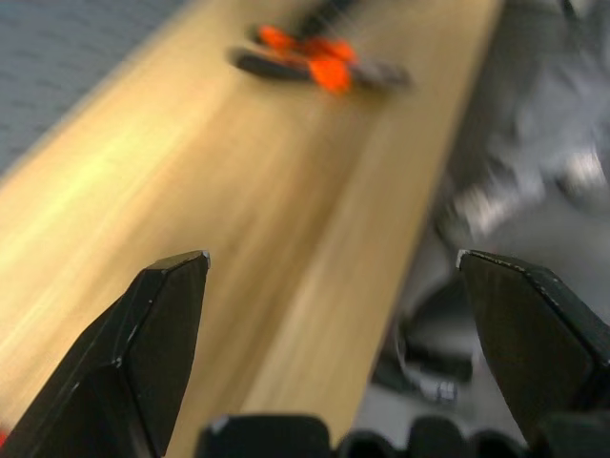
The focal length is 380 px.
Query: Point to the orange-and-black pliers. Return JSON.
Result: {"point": [319, 65]}
